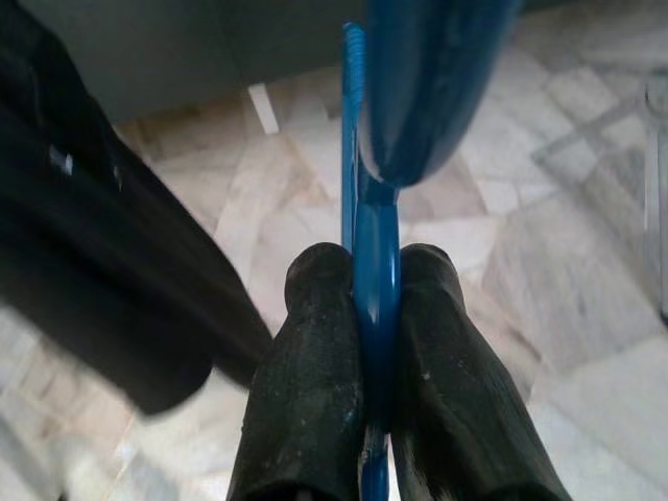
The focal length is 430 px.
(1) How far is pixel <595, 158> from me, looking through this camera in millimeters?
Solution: Estimated at 931 mm.
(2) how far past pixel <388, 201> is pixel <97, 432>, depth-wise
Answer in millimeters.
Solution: About 728 mm further away.
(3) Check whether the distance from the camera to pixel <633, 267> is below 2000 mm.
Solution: Yes
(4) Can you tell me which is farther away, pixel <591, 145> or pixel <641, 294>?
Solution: That would be pixel <591, 145>.
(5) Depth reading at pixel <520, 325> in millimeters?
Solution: Close to 768 mm.
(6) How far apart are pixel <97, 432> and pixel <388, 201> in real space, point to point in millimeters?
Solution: Estimated: 935 mm.
